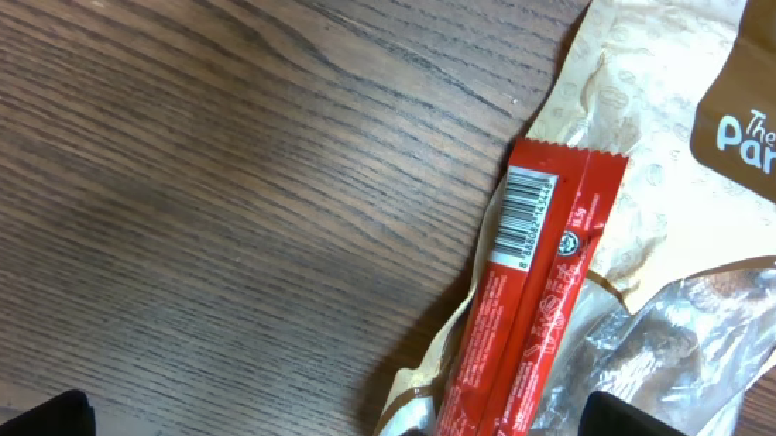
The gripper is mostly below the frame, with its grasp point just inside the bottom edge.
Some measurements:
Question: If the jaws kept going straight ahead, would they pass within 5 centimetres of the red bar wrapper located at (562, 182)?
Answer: no

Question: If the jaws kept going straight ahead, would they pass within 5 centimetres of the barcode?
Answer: no

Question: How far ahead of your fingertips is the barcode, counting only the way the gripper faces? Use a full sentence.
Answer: In the gripper's forward direction, the gap from the tips to the barcode measures 7.4 centimetres.

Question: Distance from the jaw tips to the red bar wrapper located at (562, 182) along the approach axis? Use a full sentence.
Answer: The axial distance from the jaws to the red bar wrapper located at (562, 182) is 7.0 centimetres.

